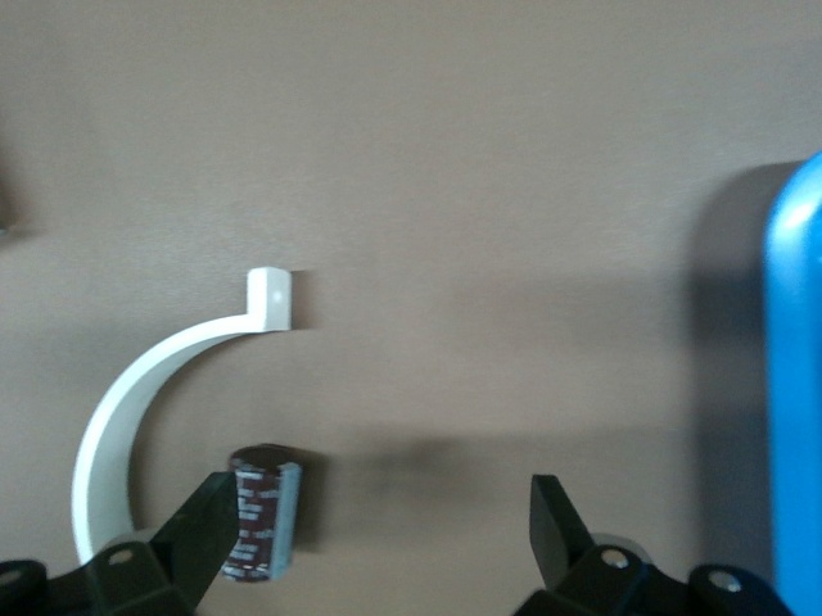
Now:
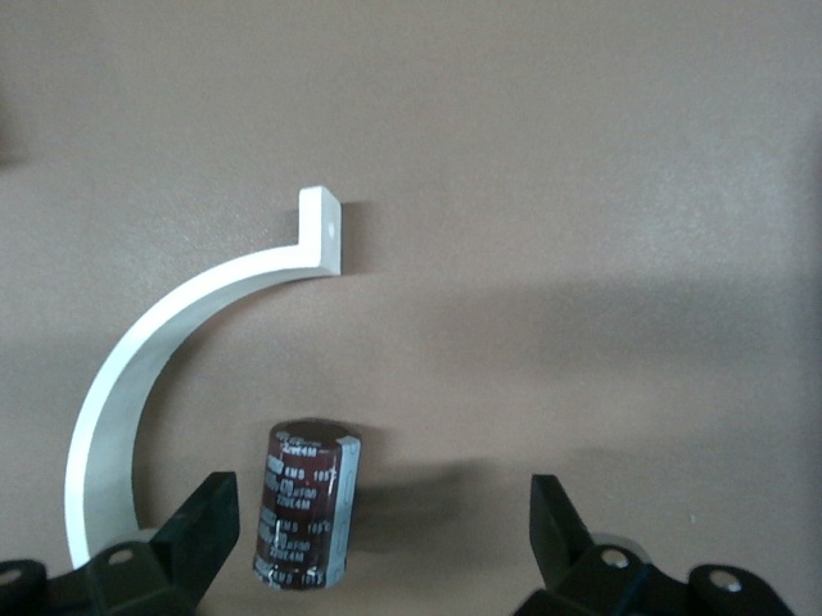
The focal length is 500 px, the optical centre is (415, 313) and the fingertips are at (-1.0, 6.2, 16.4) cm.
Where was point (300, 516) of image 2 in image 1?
[250, 525]
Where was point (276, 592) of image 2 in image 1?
[233, 583]
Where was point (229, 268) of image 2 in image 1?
[195, 332]
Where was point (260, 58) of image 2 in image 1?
[226, 153]
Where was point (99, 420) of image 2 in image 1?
[100, 441]
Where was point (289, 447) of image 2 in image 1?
[241, 472]
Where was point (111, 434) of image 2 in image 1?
[110, 451]
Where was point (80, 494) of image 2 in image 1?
[84, 499]
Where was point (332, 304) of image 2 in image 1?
[283, 352]
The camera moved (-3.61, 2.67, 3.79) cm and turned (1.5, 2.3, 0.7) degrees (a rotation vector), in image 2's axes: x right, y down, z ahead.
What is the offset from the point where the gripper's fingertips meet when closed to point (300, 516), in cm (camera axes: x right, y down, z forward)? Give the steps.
Same point in image 1: (250, 525)
Lens distortion: small
With the camera's turn undone = (250, 525) rotated by (-1.5, -2.3, -0.7) degrees = (228, 546)
Disparity in x = 228 - 300 = -72 px
Pixels from centre = 228 - 415 = -187 px
Depth = (focal length * move right - pixels from centre * move ahead) / disparity = (500 * (-3.61) - (-187) * 3.79) / (-72) = (-1805 - (-708.73)) / (-72) = -1096.27 / (-72) = 15.2 cm
Right of the camera = (x - centre x) * depth / focal length = (300 - 415) * 15.2 / 500 = -3.5 cm
Down from the camera = (y - centre y) * depth / focal length = (516 - 313) * 15.2 / 500 = 6.2 cm
From the fingertips = (right, down, depth) - fingertips = (-3.5, 6.2, 15.2) - (-1.0, 6.2, 16.4) = (-2.5, 0.0, -1.2) cm
Is that point where the fingertips would close? maybe
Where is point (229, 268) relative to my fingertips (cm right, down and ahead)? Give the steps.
Same point in image 1: (195, 332)
Lens distortion: small
With the camera's turn undone = (195, 332) rotated by (-1.5, -2.3, -0.7) degrees = (171, 348)
Disparity in y = 348 - 268 = 80 px
Pixels from centre = 348 - 313 = 35 px
Depth = (focal length * move down - pixels from centre * move ahead) / disparity = (500 * 2.67 - 35 * 3.79) / 80 = (1335 - 132.65) / 80 = 1202.35 / 80 = 15.0 cm
Right of the camera = (x - centre x) * depth / focal length = (229 - 415) * 15.0 / 500 = -5.6 cm
Down from the camera = (y - centre y) * depth / focal length = (268 - 313) * 15.0 / 500 = -1.4 cm
From the fingertips = (right, down, depth) - fingertips = (-5.6, -1.4, 15.0) - (-1.0, 6.2, 16.4) = (-4.6, -7.6, -1.4) cm
Is that point where the fingertips would close? no
